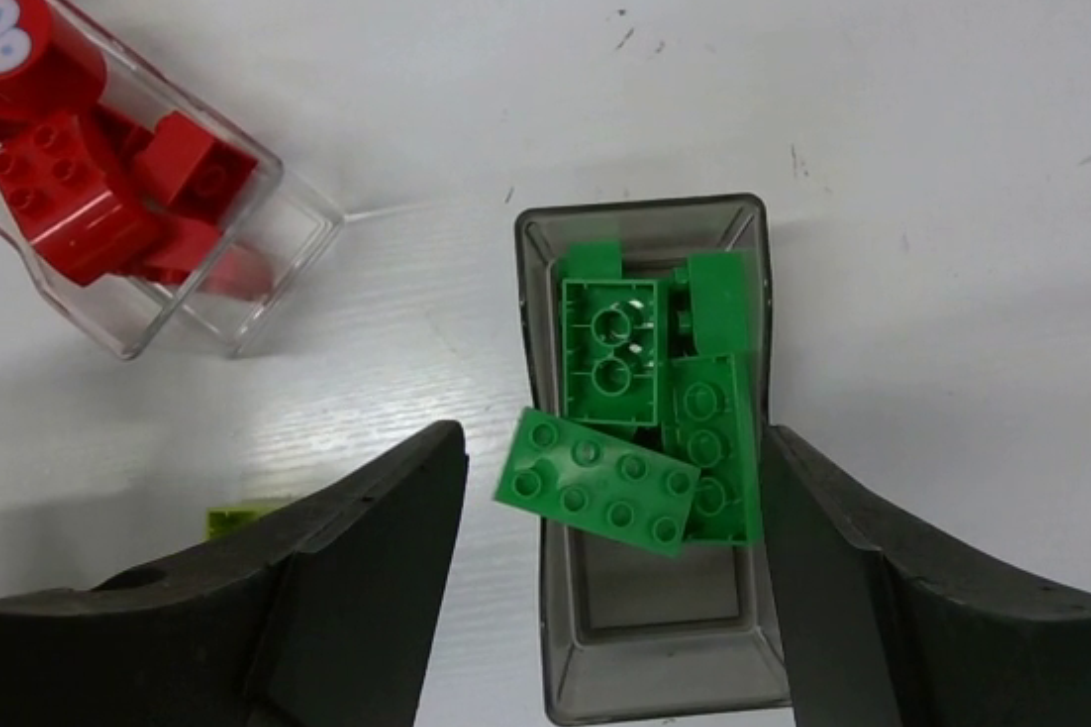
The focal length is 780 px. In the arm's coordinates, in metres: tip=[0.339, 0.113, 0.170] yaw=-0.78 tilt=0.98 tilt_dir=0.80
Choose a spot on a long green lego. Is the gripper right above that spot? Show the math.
Long green lego: at (593, 482)
Spot straight below the gripper: (629, 436)
Error right in the picture ≈ -0.012 m
Error up in the picture ≈ -0.015 m
Picture right, in the arm's axes = (cos(yaw), sin(yaw)) = (cos(-0.78), sin(-0.78)) = (0.711, -0.703)
Picture up, in the arm's axes = (-sin(yaw), cos(yaw)) = (0.703, 0.711)
Move = error right * picture right + error up * picture up = -0.012 * (0.711, -0.703) + (-0.015) * (0.703, 0.711) = (-0.019, -0.002) m
New position = tip + move = (0.339, 0.113) + (-0.019, -0.002) = (0.320, 0.111) m
Length of the move = sqrt((-0.019)^2 + (-0.002)^2) = 0.019 m
Lined up (within 0.02 m)? 0.019 < 0.02, so yes
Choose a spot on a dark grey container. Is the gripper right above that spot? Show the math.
Dark grey container: at (650, 636)
Spot straight below the gripper: (629, 436)
Error right in the picture ≈ 0.007 m
Error up in the picture ≈ -0.076 m
Picture right, in the arm's axes = (cos(yaw), sin(yaw)) = (cos(-0.78), sin(-0.78)) = (0.711, -0.703)
Picture up, in the arm's axes = (-sin(yaw), cos(yaw)) = (0.703, 0.711)
Move = error right * picture right + error up * picture up = 0.007 * (0.711, -0.703) + (-0.076) * (0.703, 0.711) = (-0.048, -0.059) m
New position = tip + move = (0.339, 0.113) + (-0.048, -0.059) = (0.291, 0.054) m
Length of the move = sqrt((-0.048)^2 + (-0.059)^2) = 0.076 m
Lined up (within 0.02 m)? 0.076 >= 0.02, so no
